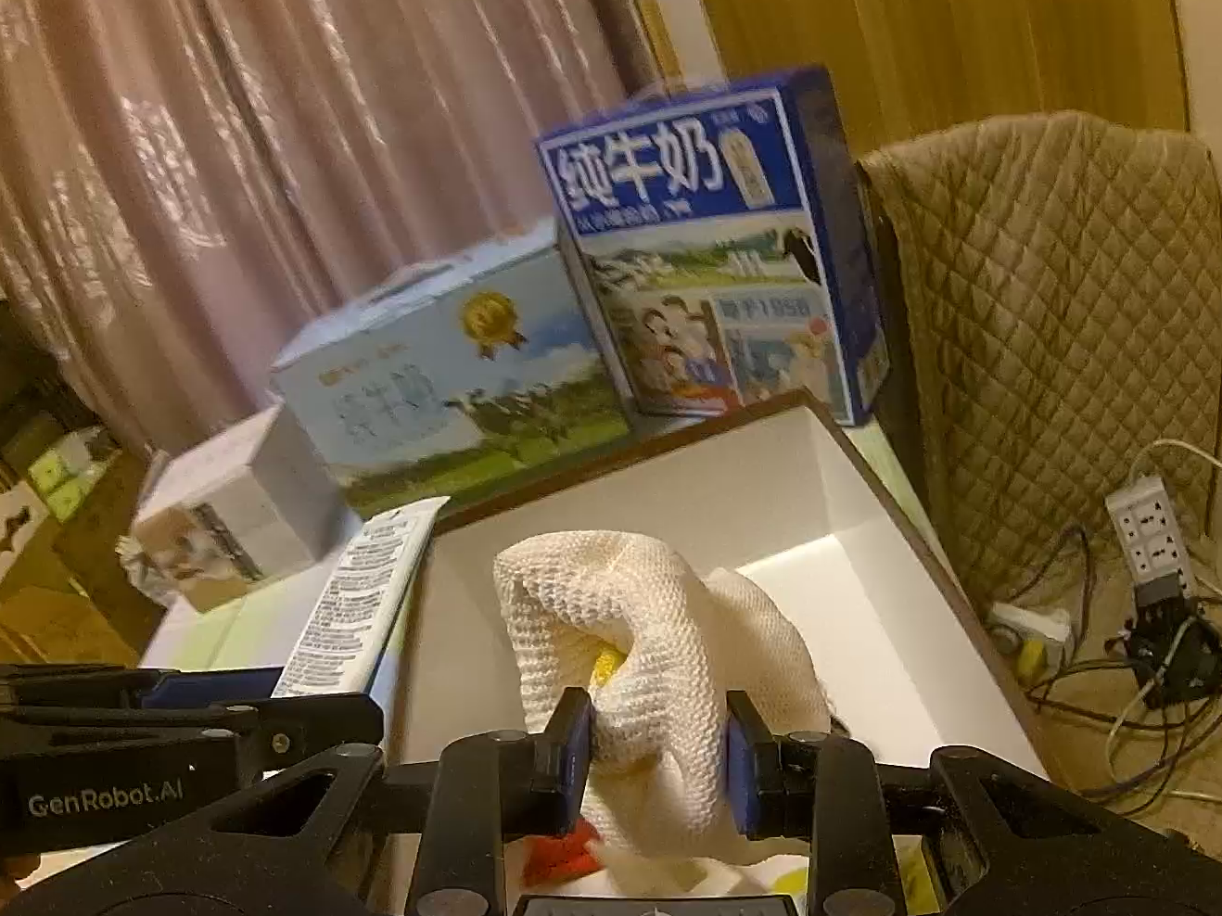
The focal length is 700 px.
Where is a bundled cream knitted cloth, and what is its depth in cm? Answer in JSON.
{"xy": [694, 642], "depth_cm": 12.8}
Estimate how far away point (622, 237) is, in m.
0.522
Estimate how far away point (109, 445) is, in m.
1.211
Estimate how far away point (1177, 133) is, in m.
0.459
